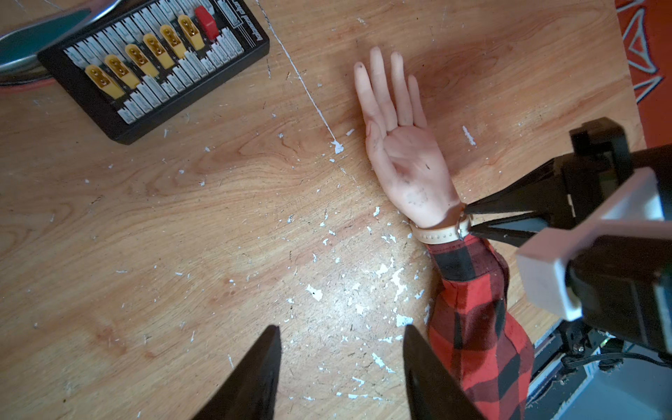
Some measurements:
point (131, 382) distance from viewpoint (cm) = 19.1
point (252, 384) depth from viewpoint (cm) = 6.9
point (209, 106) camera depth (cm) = 20.6
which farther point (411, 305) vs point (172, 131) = point (411, 305)
